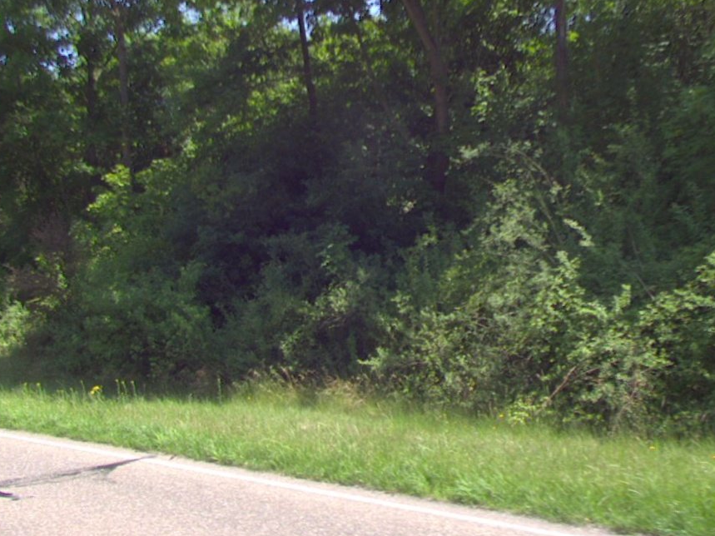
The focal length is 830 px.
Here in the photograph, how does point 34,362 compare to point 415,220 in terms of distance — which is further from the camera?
point 34,362

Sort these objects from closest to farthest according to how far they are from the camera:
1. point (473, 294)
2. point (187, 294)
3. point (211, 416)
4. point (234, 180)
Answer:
point (211, 416), point (473, 294), point (187, 294), point (234, 180)

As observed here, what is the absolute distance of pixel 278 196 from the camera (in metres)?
16.0

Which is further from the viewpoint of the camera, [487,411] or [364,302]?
[364,302]

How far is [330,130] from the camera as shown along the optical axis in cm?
1620

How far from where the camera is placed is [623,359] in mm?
9921

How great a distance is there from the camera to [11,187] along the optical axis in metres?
23.1

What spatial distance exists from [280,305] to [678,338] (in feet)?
19.6

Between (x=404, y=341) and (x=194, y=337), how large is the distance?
3753mm

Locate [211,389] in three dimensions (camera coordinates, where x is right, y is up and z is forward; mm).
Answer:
(-2338, -1906, 13144)

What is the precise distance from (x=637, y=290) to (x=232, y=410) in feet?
17.7

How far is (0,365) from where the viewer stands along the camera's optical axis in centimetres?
1859

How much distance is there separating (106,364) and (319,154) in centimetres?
576

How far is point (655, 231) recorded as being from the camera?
11.5 meters

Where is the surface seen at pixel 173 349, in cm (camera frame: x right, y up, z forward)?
(-323, -140, 1435)

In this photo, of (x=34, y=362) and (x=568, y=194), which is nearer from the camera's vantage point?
(x=568, y=194)

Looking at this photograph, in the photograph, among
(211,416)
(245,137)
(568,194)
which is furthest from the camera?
(245,137)

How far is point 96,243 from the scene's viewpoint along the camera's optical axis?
63.0ft

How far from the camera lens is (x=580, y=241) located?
11471 millimetres

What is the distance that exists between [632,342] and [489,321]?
2.09 meters

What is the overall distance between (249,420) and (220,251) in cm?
640

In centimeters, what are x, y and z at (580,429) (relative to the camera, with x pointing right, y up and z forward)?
(247, -174, 935)

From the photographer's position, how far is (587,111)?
44.7ft
